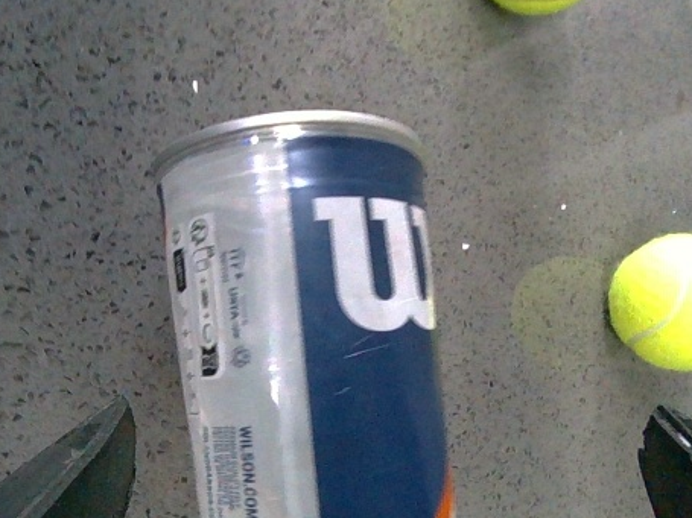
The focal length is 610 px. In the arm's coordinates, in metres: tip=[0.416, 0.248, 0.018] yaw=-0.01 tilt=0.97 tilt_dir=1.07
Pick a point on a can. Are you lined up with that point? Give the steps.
Can: pixel (317, 385)
Spot straight below the gripper: (313, 424)
Gap right in the image ≈ 0.000 m
Gap up in the image ≈ 0.007 m
Image right, in the arm's axes = (cos(yaw), sin(yaw)) = (cos(-0.01), sin(-0.01)) = (1.000, -0.010)
Image up, in the arm's axes = (-sin(yaw), cos(yaw)) = (0.010, 1.000)
Move = gap right × image right + gap up × image up = 0.000 × (1.000, -0.010) + 0.007 × (0.010, 1.000) = (0.000, 0.007) m
Goal = tip + move = (0.416, 0.248) + (0.000, 0.007) = (0.416, 0.255) m
Length of the move = √(0.000² + 0.007²) = 0.007 m
Lined up (within 0.02 m)? 0.007 < 0.02, so yes
